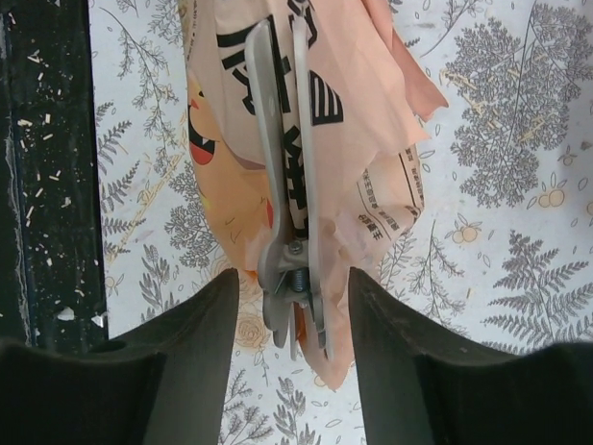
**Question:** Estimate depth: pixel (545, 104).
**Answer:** Roughly 243 millimetres

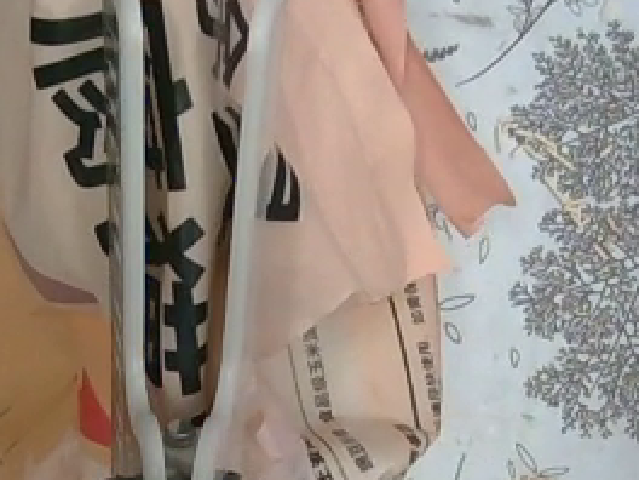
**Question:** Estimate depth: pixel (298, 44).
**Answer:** Roughly 203 millimetres

